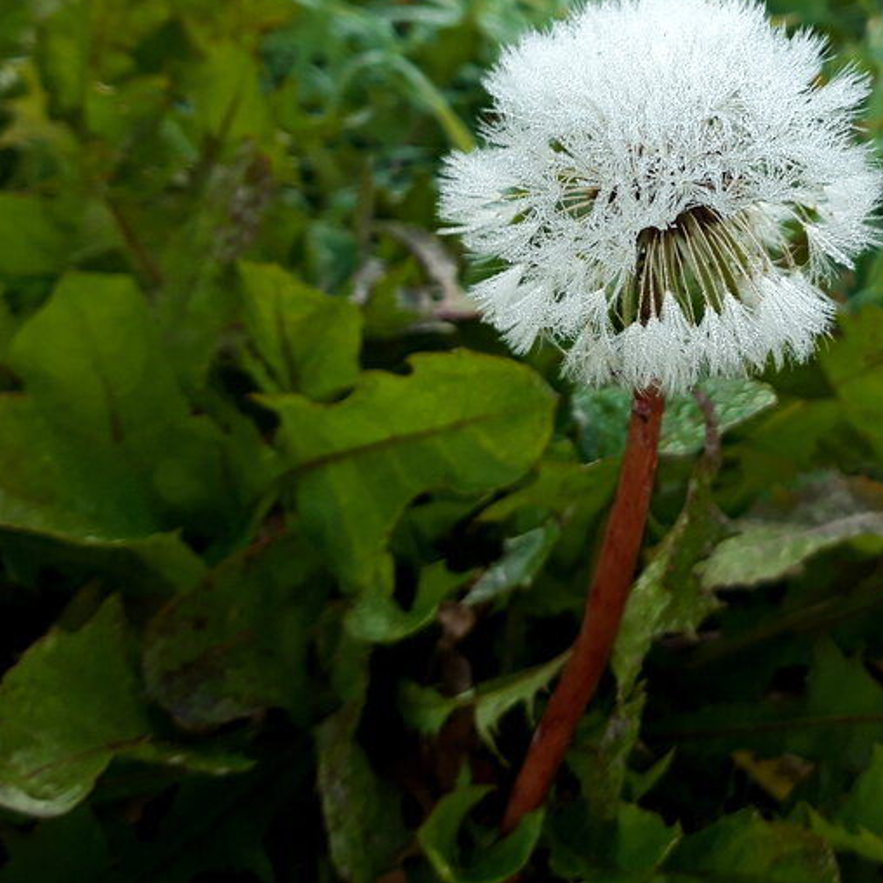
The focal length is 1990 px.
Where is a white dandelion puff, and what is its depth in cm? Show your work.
Position in the image: (666, 190)
Edges: (458, 235), (857, 143)
Size in pixels = √((857 − 458)² + (235 − 143)²) = 409 px
Physical size ≈ 3.9 cm
Distance from the camera = focal length × physical size / size in pixels = 1990 × 3.9 / 409 = 19.0 cm
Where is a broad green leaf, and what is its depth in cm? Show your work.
Position in the image: (407, 447)
Edges: (292, 501), (544, 385)
Size in pixels = √((544 − 292)² + (501 − 385)²) = 277 px
Physical size ≈ 3.3 cm
Distance from the camera = focal length × physical size / size in pixels = 1990 × 3.3 / 277 = 23.7 cm
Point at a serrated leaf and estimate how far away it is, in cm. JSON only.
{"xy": [44, 484], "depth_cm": 24.9}
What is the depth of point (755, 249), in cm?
18.9
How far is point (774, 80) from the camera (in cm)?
19.1
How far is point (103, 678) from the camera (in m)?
0.237
